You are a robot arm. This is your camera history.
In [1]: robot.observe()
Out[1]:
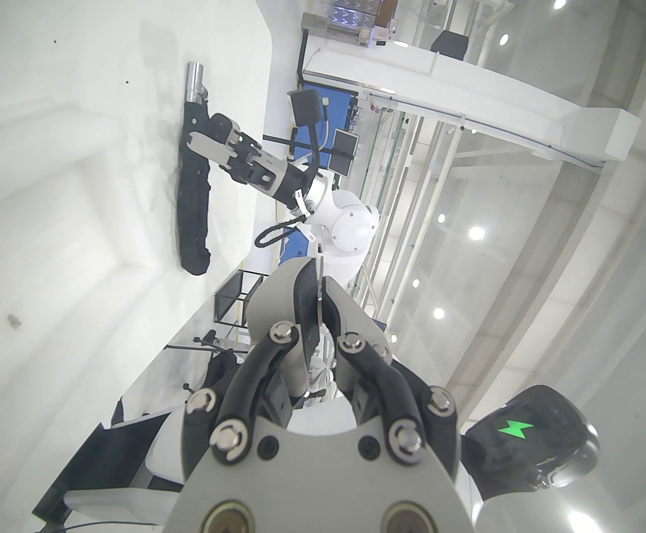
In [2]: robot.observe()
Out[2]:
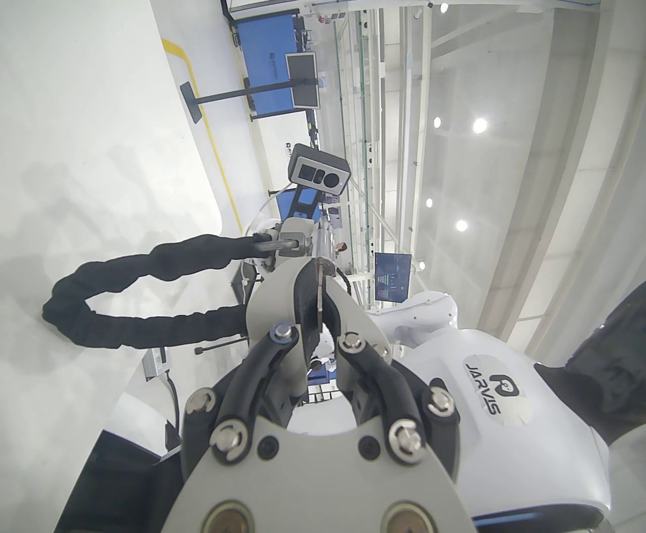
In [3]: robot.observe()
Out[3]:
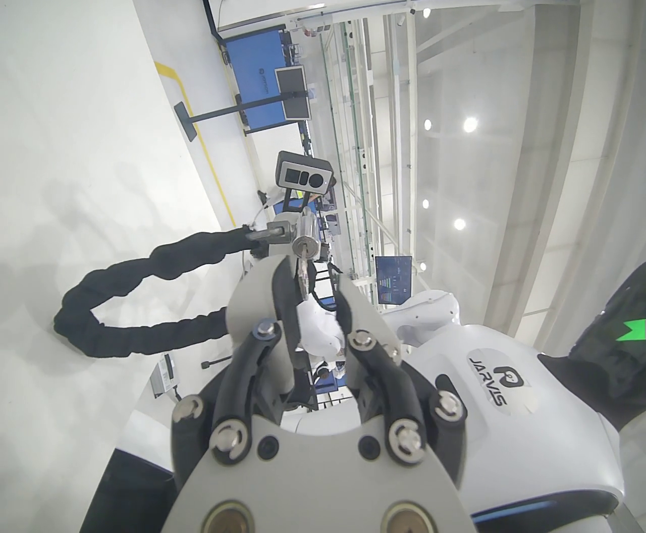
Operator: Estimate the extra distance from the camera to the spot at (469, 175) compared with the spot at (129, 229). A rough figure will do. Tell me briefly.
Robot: About 357 centimeters further away.
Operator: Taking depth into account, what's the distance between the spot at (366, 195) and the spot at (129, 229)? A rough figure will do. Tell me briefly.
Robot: Around 562 centimeters, point to point.
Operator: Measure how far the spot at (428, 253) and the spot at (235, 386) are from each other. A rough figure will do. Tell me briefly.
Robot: Around 593 centimeters.
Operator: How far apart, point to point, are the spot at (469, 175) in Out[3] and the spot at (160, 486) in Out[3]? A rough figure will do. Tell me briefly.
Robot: 497 centimeters or so.
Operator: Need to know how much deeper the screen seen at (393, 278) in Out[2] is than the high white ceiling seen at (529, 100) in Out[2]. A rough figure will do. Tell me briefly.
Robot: Looks like 183 centimeters.
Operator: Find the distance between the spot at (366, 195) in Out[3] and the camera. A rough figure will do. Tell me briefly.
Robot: The spot at (366, 195) in Out[3] sits about 549 centimeters away.
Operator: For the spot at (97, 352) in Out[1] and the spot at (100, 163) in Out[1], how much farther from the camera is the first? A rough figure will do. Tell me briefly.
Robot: Depth difference is 4 centimeters.
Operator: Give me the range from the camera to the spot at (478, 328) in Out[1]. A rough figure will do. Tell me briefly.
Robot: Estimated at 398 centimeters.
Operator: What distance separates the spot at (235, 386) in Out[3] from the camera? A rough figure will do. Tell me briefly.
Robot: Around 7 centimeters.
